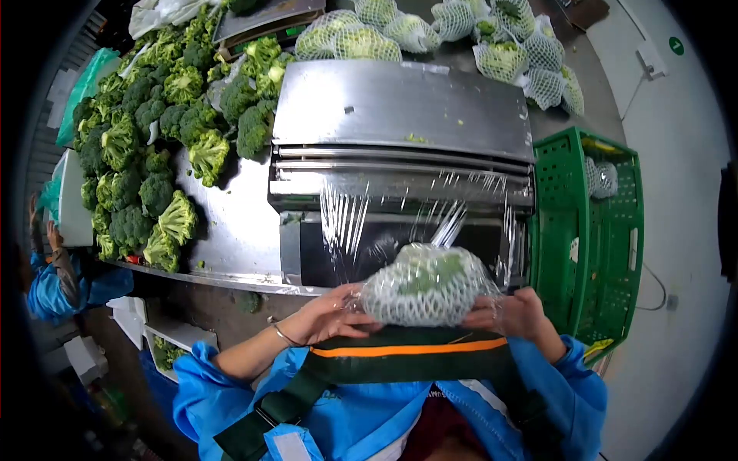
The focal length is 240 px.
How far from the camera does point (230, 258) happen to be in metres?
0.535

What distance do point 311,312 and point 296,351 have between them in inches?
2.62

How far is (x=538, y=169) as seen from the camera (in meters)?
0.475

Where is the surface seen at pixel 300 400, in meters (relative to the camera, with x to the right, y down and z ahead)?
(-0.069, 0.160, 0.161)

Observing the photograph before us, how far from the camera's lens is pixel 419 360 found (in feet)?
0.705

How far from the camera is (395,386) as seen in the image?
19.2 cm

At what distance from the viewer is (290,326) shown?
27.2 centimetres

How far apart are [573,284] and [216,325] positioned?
81.12 inches

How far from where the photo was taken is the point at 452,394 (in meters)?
0.166

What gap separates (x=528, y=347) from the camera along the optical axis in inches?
8.00

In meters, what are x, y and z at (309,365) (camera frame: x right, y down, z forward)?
(-0.068, 0.144, 0.202)

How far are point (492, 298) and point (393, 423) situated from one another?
212 millimetres

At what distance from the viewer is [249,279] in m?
0.522

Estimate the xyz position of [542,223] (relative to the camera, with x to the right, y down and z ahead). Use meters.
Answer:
(0.409, 0.000, 0.482)

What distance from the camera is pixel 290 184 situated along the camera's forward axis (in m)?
0.379
